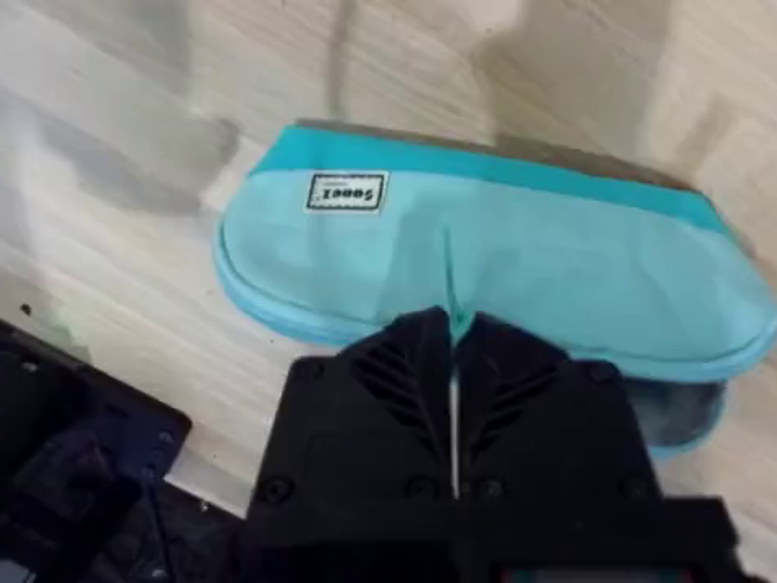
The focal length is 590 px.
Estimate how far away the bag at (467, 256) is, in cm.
23.9
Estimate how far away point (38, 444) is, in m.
0.351
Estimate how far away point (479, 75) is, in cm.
26.3
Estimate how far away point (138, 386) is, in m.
0.382
